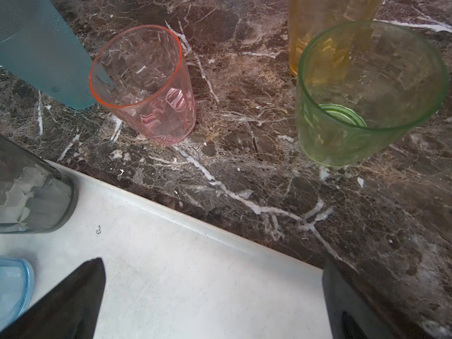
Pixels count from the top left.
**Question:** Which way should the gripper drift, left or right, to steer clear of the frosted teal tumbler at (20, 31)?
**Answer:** right

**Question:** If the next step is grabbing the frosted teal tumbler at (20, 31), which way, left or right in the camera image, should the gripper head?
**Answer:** left

